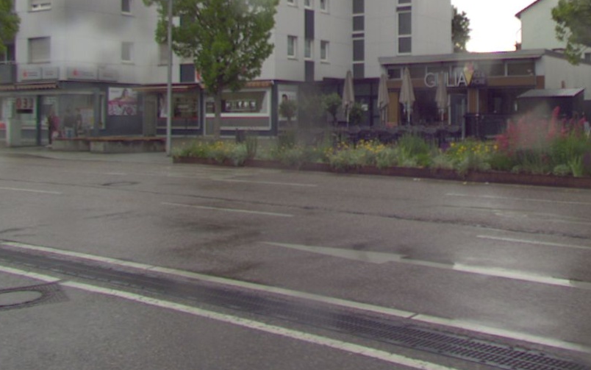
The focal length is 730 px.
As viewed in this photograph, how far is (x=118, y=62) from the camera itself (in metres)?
42.4

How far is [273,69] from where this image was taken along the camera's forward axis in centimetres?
3761

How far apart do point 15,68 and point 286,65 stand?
15233 mm

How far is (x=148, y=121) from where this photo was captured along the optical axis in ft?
145

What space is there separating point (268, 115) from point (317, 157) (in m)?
20.5

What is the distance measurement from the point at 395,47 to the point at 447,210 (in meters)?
32.3

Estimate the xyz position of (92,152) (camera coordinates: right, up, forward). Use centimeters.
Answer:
(-740, 123, 2817)

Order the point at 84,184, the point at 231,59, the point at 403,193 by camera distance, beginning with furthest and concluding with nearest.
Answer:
the point at 231,59 > the point at 84,184 > the point at 403,193

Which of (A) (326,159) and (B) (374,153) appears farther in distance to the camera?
(A) (326,159)

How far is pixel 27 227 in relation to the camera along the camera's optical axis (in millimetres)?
10199

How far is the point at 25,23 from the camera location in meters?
41.2

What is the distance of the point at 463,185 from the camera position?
13610mm

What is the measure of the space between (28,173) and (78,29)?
2272 centimetres

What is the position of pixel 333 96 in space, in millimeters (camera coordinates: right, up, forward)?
(1795, 3979, 33785)

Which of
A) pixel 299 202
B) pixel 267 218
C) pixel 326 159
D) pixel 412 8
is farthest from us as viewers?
pixel 412 8

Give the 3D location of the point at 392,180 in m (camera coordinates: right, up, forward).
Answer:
(1.98, 0.09, 14.86)

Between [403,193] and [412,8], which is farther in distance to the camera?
[412,8]

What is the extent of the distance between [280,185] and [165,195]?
2226 mm

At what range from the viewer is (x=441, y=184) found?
1371 cm

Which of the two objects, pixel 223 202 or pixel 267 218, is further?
pixel 223 202

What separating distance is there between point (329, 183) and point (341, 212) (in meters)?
4.05

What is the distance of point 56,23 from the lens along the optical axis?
39689 mm

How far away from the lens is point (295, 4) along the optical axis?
127 feet
